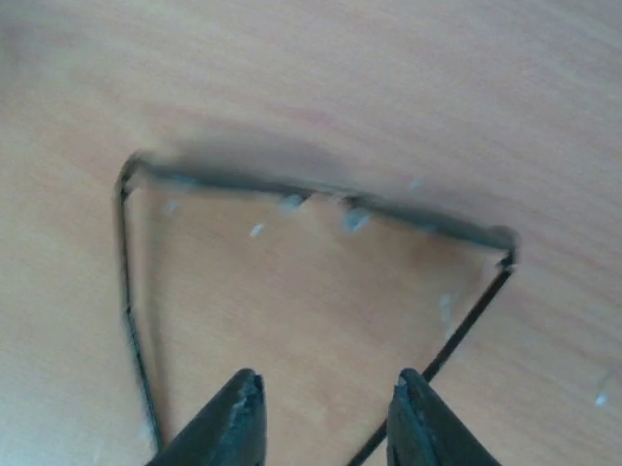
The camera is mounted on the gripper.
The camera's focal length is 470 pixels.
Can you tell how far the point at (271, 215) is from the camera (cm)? about 18.6 cm
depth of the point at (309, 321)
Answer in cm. about 18.0 cm
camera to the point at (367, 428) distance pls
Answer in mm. about 173 mm
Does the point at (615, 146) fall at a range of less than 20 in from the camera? yes
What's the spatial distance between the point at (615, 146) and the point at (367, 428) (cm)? about 16.4 cm
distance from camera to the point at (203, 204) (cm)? about 18.5 cm
